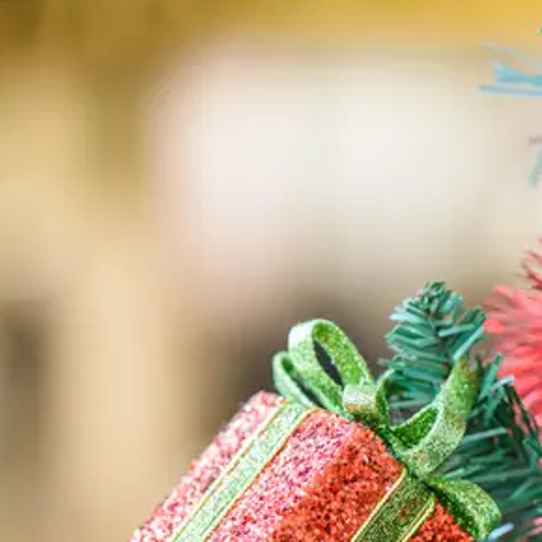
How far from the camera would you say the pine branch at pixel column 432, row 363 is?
35 cm
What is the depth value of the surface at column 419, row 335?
35 cm
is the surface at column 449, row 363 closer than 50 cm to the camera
yep
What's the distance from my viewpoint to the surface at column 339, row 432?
33 cm
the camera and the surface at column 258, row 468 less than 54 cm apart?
yep
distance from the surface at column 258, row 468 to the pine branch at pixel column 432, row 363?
4 cm
